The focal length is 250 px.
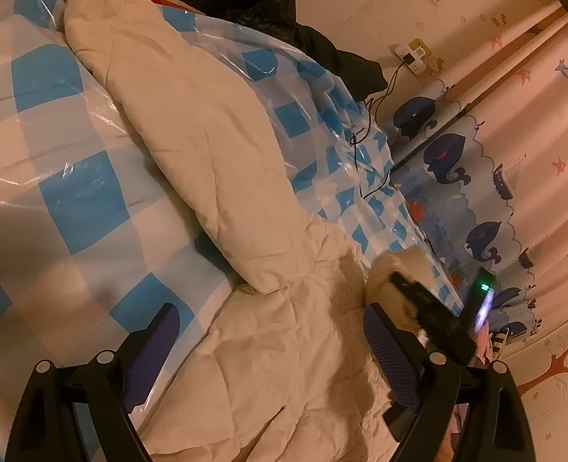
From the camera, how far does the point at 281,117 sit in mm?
319

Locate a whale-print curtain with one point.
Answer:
[494,176]

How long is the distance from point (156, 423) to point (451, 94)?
1135 millimetres

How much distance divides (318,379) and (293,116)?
0.343m

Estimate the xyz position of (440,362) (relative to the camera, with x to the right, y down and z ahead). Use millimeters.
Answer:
(55, 44, 65)

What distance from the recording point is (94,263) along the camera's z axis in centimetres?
11.6

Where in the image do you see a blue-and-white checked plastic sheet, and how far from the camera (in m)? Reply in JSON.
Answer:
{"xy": [60, 200], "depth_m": 0.094}

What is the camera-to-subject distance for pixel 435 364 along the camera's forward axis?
0.064 m

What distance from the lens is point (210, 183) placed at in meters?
0.191

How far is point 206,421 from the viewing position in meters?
0.143

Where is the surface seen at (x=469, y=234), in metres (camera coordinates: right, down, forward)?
(0.839, 0.006, 0.906)

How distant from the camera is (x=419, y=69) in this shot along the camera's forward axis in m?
0.740

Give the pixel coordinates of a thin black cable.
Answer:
[355, 155]

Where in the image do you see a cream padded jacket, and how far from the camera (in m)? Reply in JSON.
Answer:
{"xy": [271, 358], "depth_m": 0.217}

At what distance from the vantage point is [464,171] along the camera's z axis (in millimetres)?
794

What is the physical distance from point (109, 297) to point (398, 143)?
102.6 centimetres

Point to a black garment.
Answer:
(271, 10)

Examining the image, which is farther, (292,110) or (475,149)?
(475,149)

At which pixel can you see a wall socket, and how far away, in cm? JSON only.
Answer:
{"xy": [413, 55], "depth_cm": 71.5}

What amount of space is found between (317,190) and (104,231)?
1.155 feet

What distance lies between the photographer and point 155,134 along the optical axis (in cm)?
15.2

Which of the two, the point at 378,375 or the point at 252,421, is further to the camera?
the point at 378,375

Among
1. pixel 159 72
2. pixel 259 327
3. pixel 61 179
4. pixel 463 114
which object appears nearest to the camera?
pixel 61 179
